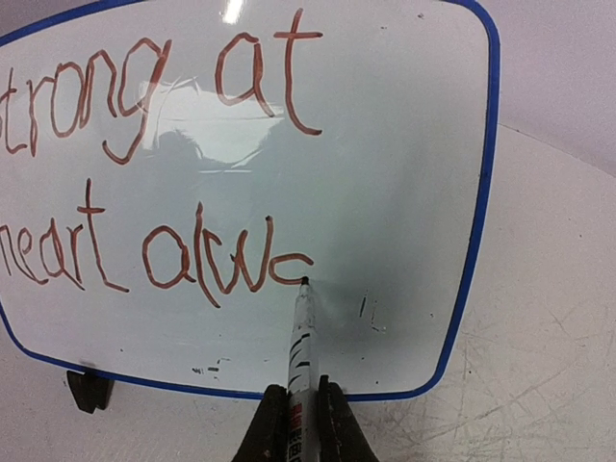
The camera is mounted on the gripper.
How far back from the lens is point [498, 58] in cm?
10.9
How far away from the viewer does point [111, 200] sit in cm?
13.7
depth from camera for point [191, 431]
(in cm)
17.9
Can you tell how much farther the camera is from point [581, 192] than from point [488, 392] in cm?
13.6
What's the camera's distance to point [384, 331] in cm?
15.7
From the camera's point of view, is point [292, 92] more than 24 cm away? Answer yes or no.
No.
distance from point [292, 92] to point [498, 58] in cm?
8.9
